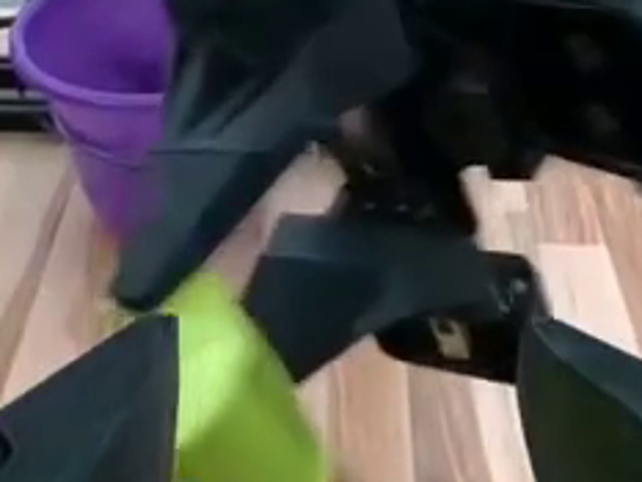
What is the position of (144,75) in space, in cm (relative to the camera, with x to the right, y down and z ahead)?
(-12.0, -11.2, 59.8)

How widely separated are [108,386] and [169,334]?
18 millimetres

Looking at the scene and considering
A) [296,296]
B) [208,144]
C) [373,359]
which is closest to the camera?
[208,144]

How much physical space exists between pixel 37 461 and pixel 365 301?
15.1 centimetres

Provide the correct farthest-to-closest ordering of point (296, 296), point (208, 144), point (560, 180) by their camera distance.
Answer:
point (560, 180) → point (296, 296) → point (208, 144)

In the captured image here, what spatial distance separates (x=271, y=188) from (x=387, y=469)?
0.306 meters

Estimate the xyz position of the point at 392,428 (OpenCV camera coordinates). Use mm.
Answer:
(37, 98, 477)

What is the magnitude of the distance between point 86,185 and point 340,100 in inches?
15.60

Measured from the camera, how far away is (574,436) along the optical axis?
9.2 cm

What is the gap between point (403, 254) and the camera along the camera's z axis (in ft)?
0.740

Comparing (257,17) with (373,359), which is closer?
(257,17)

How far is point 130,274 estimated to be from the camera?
0.568 ft

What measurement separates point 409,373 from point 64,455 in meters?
0.444

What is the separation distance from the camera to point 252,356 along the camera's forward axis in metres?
0.154

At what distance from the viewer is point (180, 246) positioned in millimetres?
173

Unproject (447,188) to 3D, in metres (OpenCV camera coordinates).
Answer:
(0.033, -0.014, 0.237)

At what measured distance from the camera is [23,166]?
2.051ft

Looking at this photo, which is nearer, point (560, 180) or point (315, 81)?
point (315, 81)

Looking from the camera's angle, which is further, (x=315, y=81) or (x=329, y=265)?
(x=329, y=265)

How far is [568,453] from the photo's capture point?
9.4cm

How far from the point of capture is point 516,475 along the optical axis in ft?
1.507

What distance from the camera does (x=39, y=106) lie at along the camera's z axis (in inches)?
25.89
